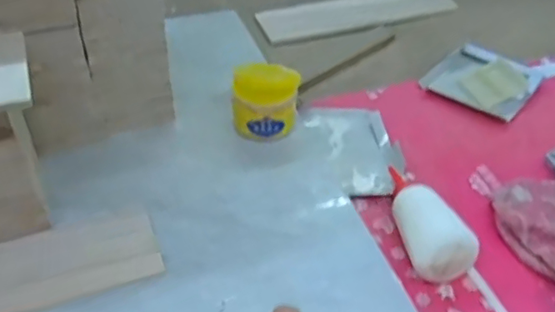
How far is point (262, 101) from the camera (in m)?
0.671
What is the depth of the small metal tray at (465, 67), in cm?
84.2
